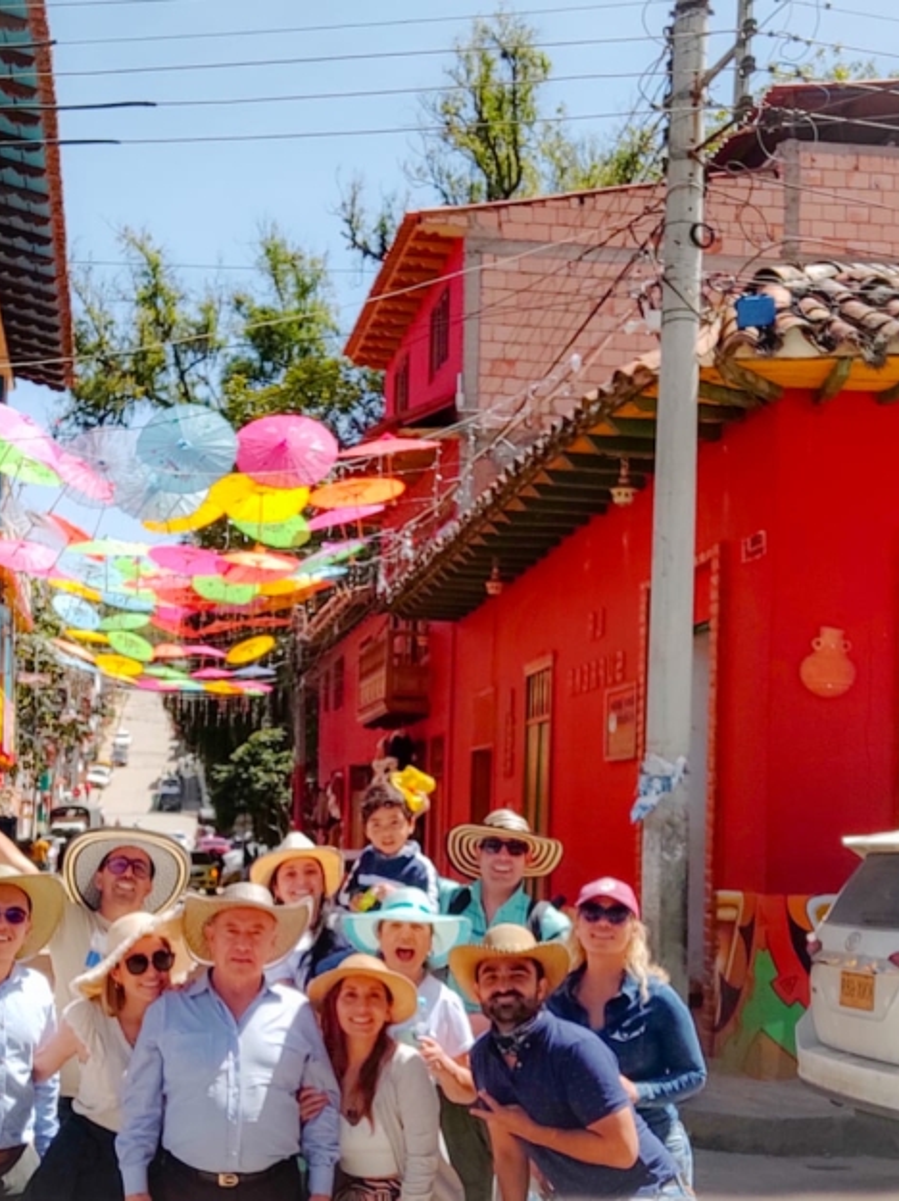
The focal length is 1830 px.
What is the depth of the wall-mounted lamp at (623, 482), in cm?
1383.6
